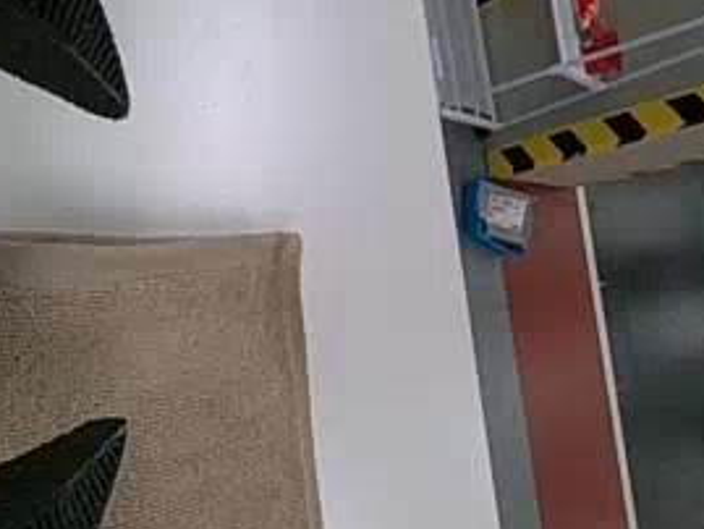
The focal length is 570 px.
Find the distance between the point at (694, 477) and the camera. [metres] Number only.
3.54
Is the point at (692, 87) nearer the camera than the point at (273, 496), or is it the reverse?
point at (273, 496)
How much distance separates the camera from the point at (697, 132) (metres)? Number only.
1.83
